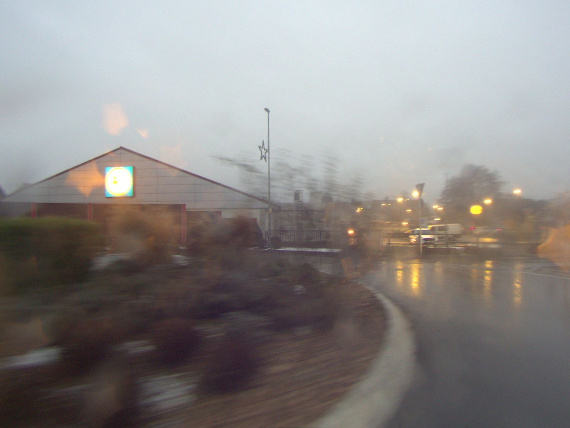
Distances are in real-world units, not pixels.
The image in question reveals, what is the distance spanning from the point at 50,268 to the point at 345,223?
4.14 meters

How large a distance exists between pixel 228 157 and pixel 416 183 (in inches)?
648

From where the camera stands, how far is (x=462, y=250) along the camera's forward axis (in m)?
19.6

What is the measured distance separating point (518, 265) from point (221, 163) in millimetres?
12117

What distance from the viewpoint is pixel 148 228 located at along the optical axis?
6.84 m

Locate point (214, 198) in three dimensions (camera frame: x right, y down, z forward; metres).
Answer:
(-5.76, -1.21, 28.90)

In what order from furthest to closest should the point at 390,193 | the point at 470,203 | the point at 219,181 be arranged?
the point at 470,203 → the point at 219,181 → the point at 390,193

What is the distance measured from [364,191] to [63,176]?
3264cm

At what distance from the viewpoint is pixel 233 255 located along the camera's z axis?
23.3ft

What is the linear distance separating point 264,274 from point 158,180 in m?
25.2

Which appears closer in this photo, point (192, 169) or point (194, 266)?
point (194, 266)

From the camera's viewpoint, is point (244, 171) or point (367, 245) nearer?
point (244, 171)

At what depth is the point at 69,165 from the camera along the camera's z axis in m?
30.2

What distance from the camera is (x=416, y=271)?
1933cm

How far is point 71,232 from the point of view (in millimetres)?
5140

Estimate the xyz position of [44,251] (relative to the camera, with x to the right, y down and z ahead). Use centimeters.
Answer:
(-330, 50, 487)

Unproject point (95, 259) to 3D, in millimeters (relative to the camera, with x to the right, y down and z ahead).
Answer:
(-3062, 714, 5723)

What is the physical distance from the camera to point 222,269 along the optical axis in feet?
22.2

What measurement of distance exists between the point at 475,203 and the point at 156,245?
80.7 m

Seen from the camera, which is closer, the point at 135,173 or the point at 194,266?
the point at 194,266

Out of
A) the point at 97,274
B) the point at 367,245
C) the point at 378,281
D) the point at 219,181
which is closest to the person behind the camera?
the point at 367,245

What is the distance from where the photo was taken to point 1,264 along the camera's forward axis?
180 inches

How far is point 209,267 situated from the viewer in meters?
6.54
